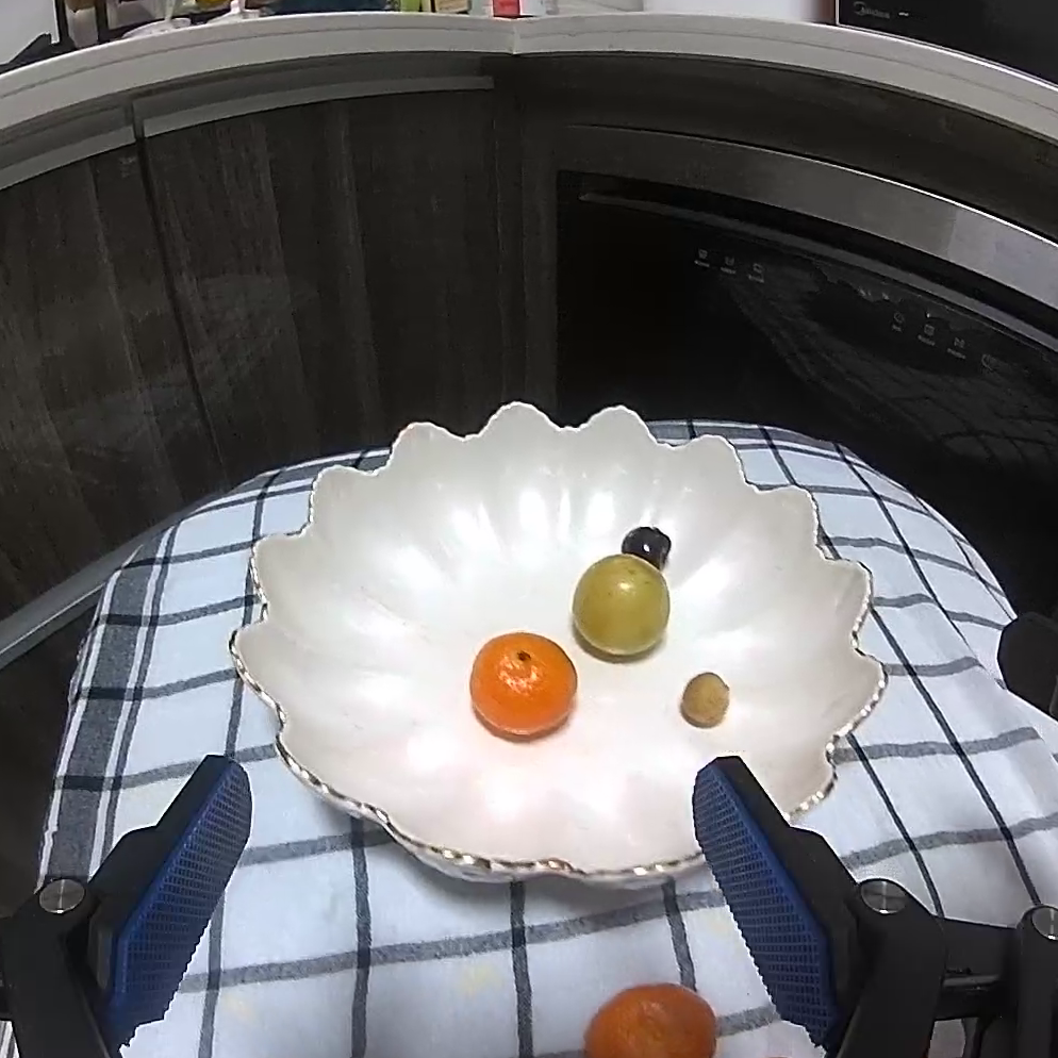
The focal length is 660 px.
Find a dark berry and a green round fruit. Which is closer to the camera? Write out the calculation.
Dark berry: at (653, 540), depth ≈ 34.9 cm
Green round fruit: at (624, 592), depth ≈ 29.7 cm
Compare the depths: 29.7 < 34.9
Answer: green round fruit
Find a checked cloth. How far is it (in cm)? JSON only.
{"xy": [375, 1025], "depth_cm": 20.1}
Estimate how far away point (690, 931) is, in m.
0.221
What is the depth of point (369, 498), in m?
0.353
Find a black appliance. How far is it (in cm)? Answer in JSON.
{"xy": [895, 324], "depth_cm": 41.8}
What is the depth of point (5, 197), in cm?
28.7
